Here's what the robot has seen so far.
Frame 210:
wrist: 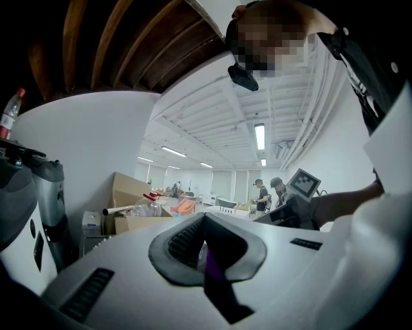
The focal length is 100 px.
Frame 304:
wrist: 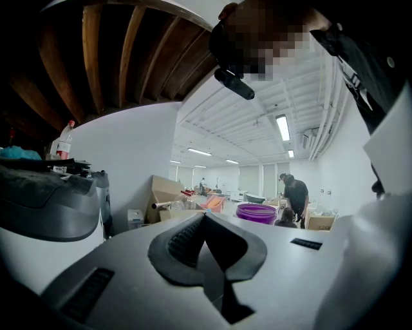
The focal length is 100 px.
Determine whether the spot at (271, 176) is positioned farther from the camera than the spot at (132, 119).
Yes
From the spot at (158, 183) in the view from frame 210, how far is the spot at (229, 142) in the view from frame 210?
Straight line: 15.1 feet.
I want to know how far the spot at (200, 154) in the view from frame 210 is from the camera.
It's about 14.9 feet away.
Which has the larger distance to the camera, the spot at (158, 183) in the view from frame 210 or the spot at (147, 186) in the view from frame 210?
The spot at (158, 183) in the view from frame 210.
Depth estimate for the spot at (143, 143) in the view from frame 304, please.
It's about 4.0 feet away.
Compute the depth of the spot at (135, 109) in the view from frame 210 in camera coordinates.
Roughly 3.6 feet.
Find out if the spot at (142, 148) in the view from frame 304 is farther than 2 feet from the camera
Yes
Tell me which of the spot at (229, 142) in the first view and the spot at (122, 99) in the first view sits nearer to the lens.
The spot at (122, 99) in the first view is nearer.
